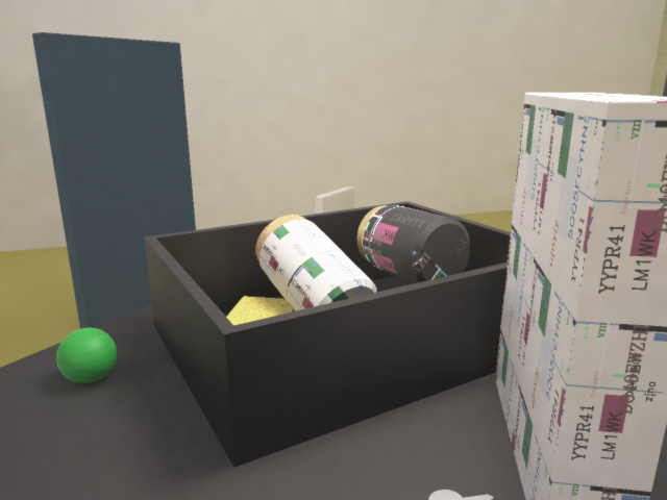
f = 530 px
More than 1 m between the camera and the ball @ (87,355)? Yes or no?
No
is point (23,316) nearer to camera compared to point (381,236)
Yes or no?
No
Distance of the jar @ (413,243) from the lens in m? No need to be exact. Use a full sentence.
The distance between the camera and the jar @ (413,243) comes out to 0.57 m.
